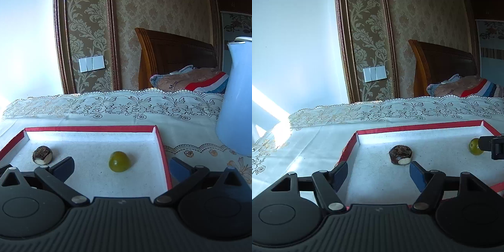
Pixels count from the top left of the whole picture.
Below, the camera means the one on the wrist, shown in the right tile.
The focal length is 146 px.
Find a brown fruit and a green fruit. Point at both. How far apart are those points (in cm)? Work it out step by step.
Brown fruit: at (401, 155), depth ≈ 24.3 cm
Green fruit: at (475, 149), depth ≈ 22.8 cm
Gap in the image plane ≈ 14.5 cm
Depth gap = 24.3 − 22.8 = 1.5 cm
Distance = √(gap in the image plane² + depth gap²) = √(14.5² + 1.5²) = 14.6 cm
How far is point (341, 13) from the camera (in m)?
0.616
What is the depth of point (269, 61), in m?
0.550
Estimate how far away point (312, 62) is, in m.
0.689
